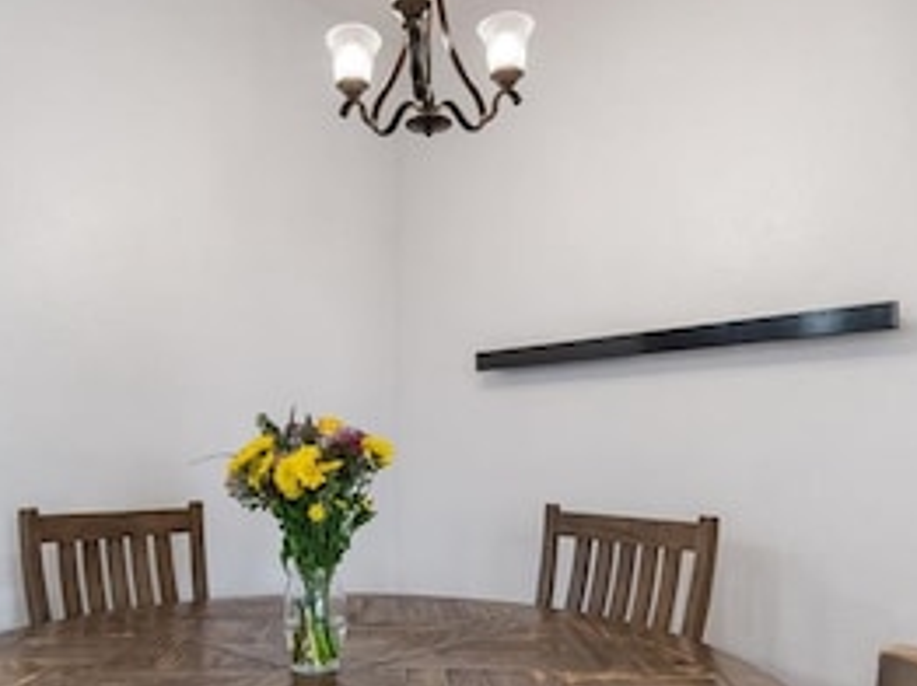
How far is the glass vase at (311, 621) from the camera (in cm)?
139.4
